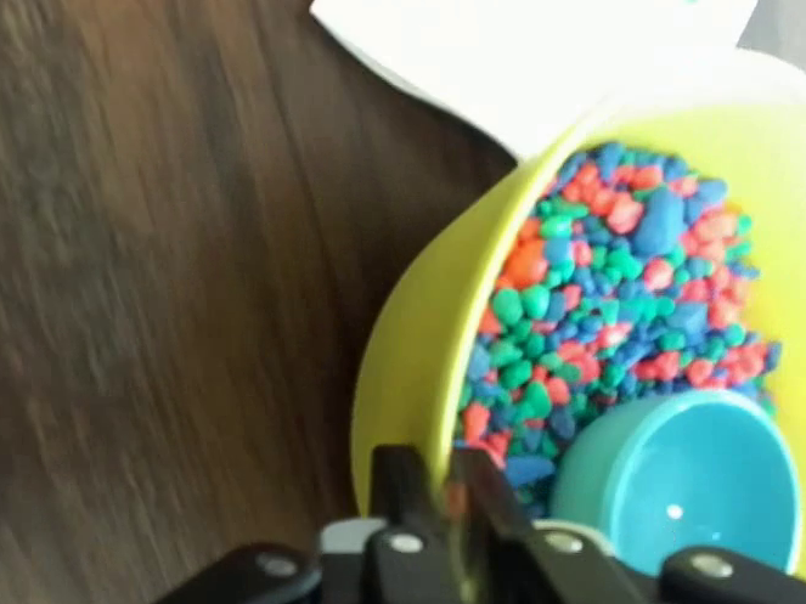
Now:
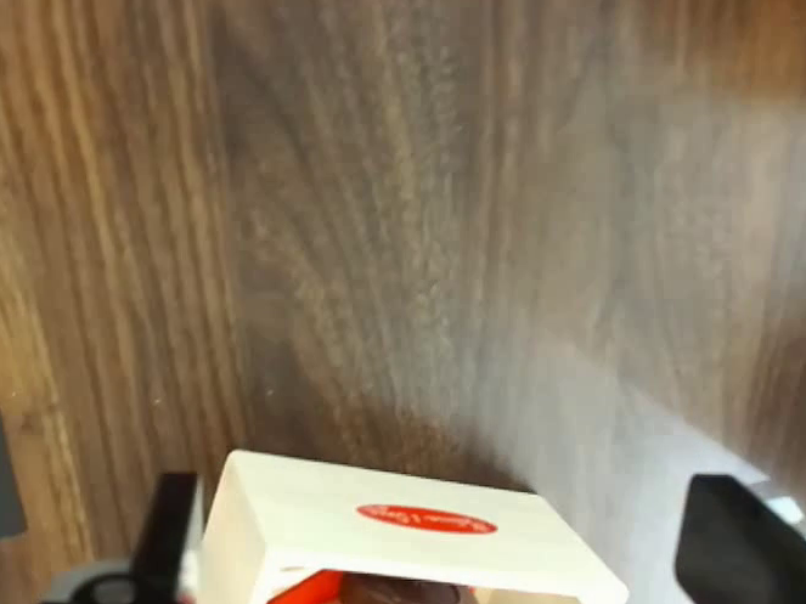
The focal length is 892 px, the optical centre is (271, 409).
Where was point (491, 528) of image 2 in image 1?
out of view
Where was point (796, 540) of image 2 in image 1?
on the gripper
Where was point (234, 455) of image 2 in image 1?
out of view
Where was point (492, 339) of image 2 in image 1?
out of view
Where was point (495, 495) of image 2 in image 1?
out of view
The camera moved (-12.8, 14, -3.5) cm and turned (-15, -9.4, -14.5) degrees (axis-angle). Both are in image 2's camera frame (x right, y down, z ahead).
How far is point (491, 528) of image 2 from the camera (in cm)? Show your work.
Same point in image 1: out of view, so can't triangulate
Depth ~ 31.6 cm
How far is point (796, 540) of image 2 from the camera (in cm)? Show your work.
Same point in image 1: it moves with the camera, so can't triangulate
Depth ~ 13.1 cm
